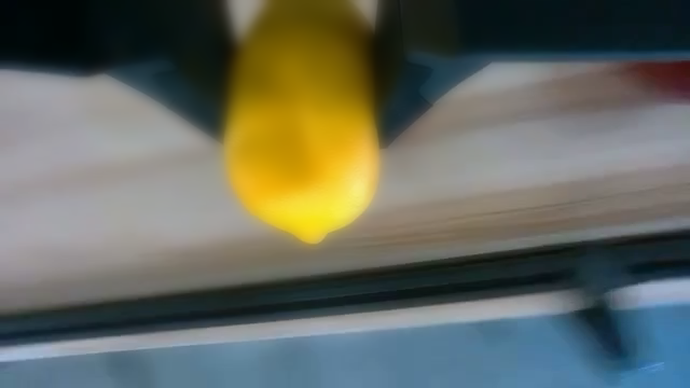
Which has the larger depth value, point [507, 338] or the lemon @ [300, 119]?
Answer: Point [507, 338] is further away.
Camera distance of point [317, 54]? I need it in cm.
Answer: 8.0 cm.
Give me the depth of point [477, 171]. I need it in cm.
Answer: Its depth is about 20.1 cm.
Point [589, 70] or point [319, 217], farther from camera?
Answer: My answer is point [589, 70].
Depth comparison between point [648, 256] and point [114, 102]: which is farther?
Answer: Point [114, 102] is further away.
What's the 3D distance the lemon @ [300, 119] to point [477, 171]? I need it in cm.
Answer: 14.8 cm or so.
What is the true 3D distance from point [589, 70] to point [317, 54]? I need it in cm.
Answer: I get 17.2 cm.
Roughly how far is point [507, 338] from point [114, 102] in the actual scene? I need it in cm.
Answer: It comes to 29.4 cm.
